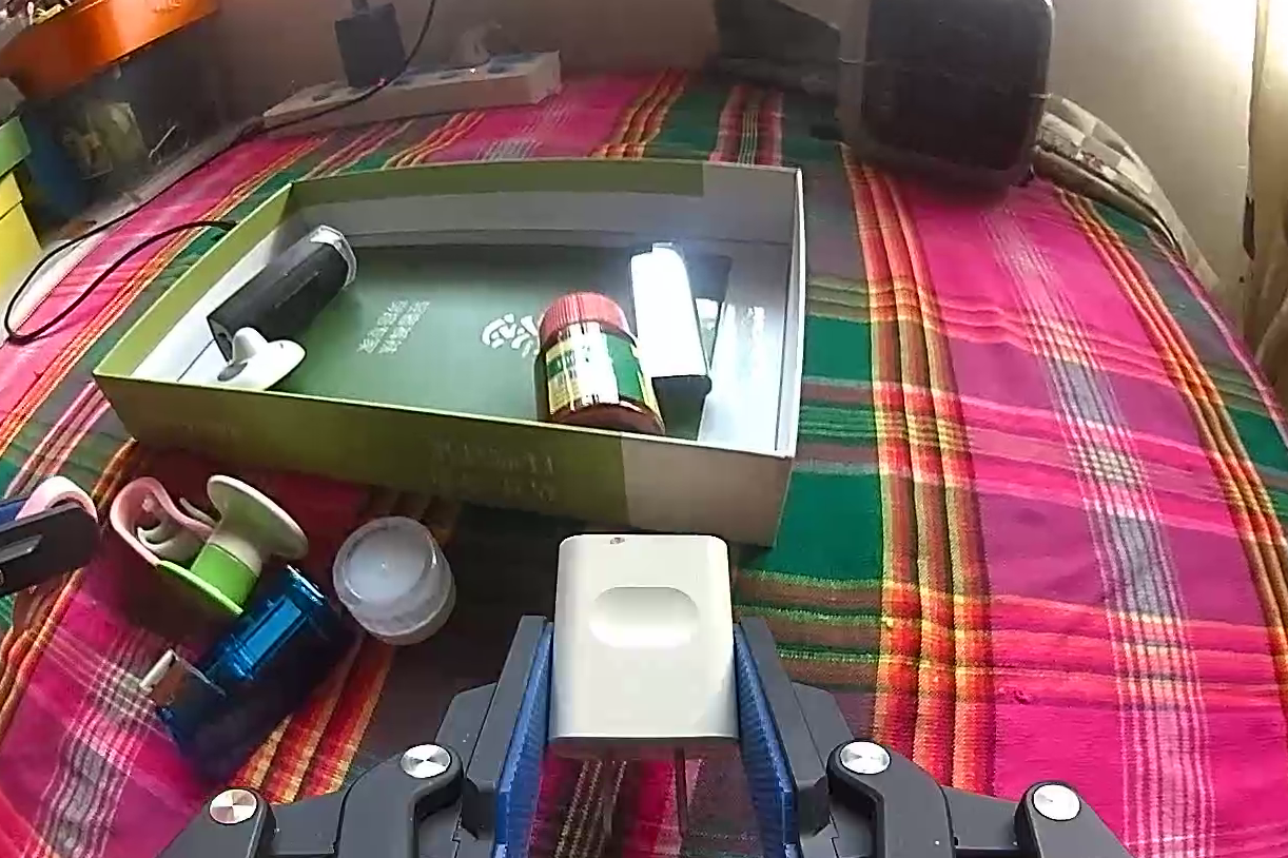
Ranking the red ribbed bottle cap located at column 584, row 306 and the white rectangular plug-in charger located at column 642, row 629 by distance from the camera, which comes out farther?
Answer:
The red ribbed bottle cap
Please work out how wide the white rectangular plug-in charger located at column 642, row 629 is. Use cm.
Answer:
3.1 cm
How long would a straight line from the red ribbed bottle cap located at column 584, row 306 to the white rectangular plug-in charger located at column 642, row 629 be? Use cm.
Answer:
10.3 cm
